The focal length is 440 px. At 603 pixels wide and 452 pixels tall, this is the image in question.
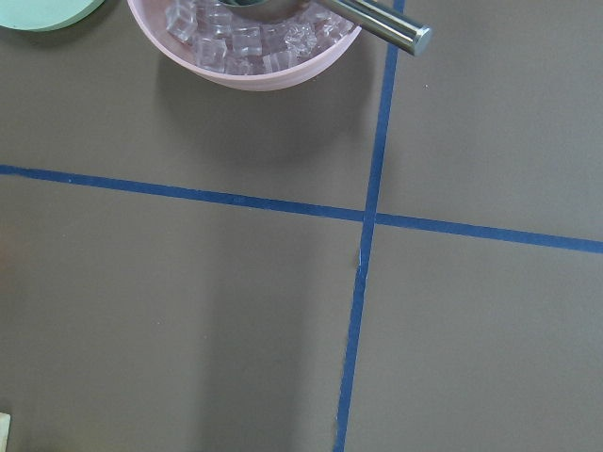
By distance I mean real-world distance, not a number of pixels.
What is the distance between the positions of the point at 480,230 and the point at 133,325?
0.329 metres

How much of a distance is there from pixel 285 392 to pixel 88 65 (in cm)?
36.7

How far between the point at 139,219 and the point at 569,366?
40.5cm

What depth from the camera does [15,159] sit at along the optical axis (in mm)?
429

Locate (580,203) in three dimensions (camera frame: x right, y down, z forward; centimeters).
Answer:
(24.2, -1.8, 37.9)

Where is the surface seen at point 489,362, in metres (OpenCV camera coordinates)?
(0.161, 0.119, 0.376)

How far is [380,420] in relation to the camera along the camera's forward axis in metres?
0.381

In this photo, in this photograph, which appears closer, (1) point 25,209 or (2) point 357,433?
(2) point 357,433

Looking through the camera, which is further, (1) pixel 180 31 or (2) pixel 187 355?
(2) pixel 187 355

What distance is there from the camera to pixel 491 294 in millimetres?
380

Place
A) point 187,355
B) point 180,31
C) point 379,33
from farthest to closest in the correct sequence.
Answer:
point 187,355 → point 180,31 → point 379,33

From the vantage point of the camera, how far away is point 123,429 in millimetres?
401

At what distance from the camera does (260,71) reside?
1.169ft

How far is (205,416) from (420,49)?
1.150ft

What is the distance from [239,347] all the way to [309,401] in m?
0.079

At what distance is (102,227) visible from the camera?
1.367 feet

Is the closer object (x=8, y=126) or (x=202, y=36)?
(x=202, y=36)

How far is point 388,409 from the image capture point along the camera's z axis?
0.381m

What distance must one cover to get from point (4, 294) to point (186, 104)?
0.837 feet

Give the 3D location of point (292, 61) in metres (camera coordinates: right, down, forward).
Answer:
(-0.008, -0.131, 0.351)

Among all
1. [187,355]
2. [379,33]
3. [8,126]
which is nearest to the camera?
[379,33]

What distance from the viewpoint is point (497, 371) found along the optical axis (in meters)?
0.375

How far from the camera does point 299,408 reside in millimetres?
388
